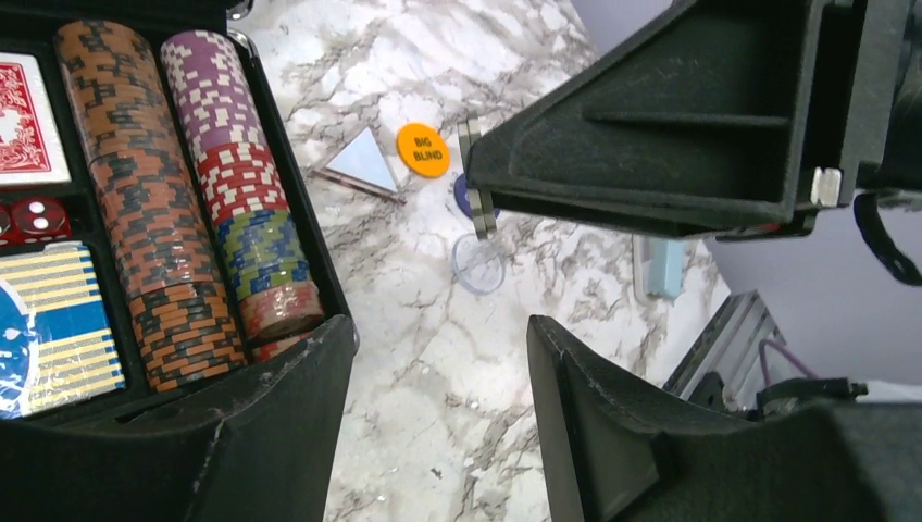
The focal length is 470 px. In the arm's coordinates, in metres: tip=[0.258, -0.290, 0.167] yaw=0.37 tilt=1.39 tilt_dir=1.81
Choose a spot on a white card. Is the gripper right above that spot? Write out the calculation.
White card: pixel (33, 162)
Spot straight below the gripper: (287, 403)
Offset right in the image ≈ -0.135 m
Offset up in the image ≈ 0.084 m
Image right, in the arm's axes = (cos(yaw), sin(yaw)) = (cos(0.37), sin(0.37)) = (0.932, 0.362)
Image up, in the arm's axes = (-sin(yaw), cos(yaw)) = (-0.362, 0.932)
Move = offset right × image right + offset up × image up = -0.135 × (0.932, 0.362) + 0.084 × (-0.362, 0.932) = (-0.156, 0.029) m
New position = tip + move = (0.258, -0.290) + (-0.156, 0.029) = (0.102, -0.261) m
Distance to move = √((-0.156)² + 0.029²) = 0.159 m
Lined up (within 0.02 m)? 0.159 ≥ 0.02, so no
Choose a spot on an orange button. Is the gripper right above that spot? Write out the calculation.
Orange button: pixel (424, 152)
Spot straight below the gripper: (287, 403)
Offset right in the image ≈ 0.073 m
Offset up in the image ≈ 0.204 m
Image right, in the arm's axes = (cos(yaw), sin(yaw)) = (cos(0.37), sin(0.37)) = (0.932, 0.362)
Image up, in the arm's axes = (-sin(yaw), cos(yaw)) = (-0.362, 0.932)
Move = offset right × image right + offset up × image up = 0.073 × (0.932, 0.362) + 0.204 × (-0.362, 0.932) = (-0.006, 0.217) m
New position = tip + move = (0.258, -0.290) + (-0.006, 0.217) = (0.252, -0.073) m
Distance to move = √((-0.006)² + 0.217²) = 0.217 m
Lined up (within 0.02 m)? 0.217 ≥ 0.02, so no
